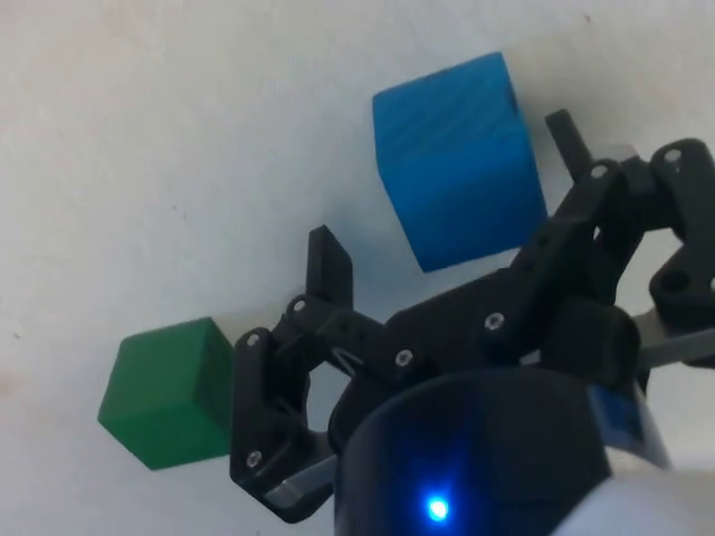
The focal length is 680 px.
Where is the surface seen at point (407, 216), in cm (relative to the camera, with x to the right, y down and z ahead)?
(1.6, -2.2, 23.1)

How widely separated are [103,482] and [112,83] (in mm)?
297

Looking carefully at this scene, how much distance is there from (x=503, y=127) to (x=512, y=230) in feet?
0.126

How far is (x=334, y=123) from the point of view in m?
0.263

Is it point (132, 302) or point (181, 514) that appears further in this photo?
point (181, 514)

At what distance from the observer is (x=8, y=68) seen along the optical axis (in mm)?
246

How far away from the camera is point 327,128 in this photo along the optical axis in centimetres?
26.5

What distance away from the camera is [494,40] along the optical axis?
24.1cm

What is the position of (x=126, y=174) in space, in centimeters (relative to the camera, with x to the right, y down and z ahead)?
(-9.5, -4.3, 27.9)

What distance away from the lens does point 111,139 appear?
26.7 cm

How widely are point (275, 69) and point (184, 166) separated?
5.8 cm

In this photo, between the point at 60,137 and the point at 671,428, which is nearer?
the point at 60,137

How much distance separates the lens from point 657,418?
40.2cm

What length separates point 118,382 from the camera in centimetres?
32.8

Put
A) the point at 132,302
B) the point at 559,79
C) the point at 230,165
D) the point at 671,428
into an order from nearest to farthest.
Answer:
the point at 559,79 → the point at 230,165 → the point at 132,302 → the point at 671,428

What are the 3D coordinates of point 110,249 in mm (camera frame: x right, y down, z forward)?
(-112, -14, 308)

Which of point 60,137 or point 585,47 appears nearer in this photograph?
point 585,47

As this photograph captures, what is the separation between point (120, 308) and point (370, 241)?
129 millimetres

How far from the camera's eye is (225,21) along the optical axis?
0.236 meters

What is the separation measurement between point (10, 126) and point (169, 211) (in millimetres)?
67

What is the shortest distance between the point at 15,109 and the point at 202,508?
0.313 meters

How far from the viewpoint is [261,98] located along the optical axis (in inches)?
10.07

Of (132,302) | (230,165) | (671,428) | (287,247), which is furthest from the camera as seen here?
(671,428)
